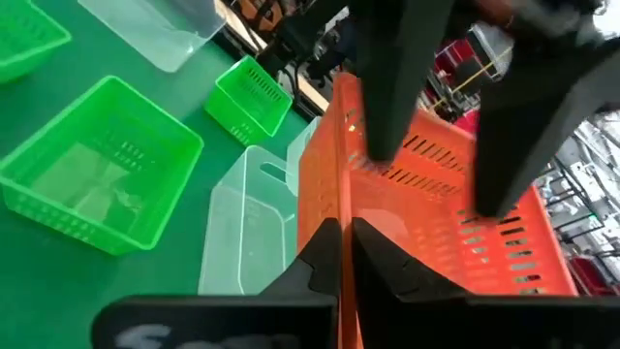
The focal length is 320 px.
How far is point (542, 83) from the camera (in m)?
0.118
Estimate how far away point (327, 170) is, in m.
0.129
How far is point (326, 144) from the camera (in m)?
0.140
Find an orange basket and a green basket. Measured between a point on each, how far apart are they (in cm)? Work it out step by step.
Orange basket: pixel (498, 256), depth ≈ 18.8 cm
Green basket: pixel (95, 174), depth ≈ 29.3 cm
Gap across the image ≈ 31.9 cm
Depth gap = 29.3 − 18.8 = 10.5 cm
Total distance = √(gap across the image² + depth gap²) = √(31.9² + 10.5²) = 33.6 cm
